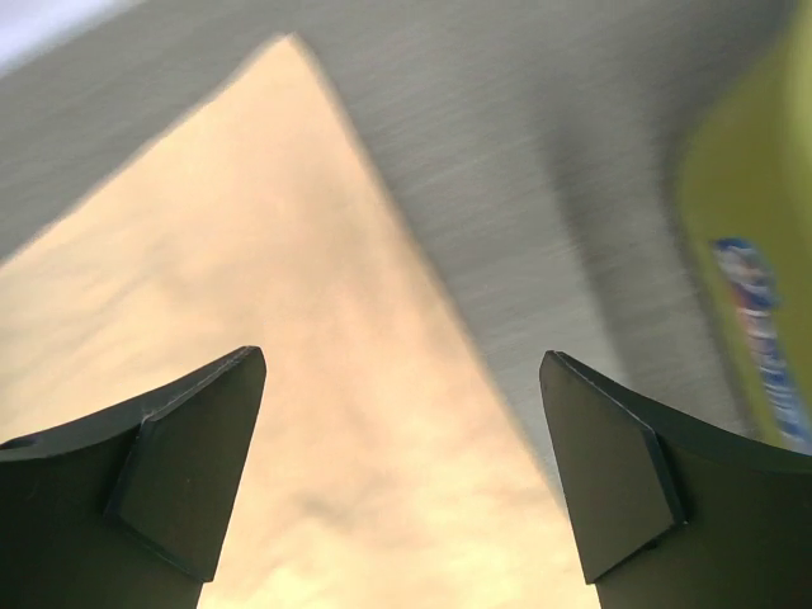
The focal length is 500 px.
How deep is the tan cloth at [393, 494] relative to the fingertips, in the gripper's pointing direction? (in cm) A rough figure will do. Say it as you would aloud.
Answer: Four centimetres
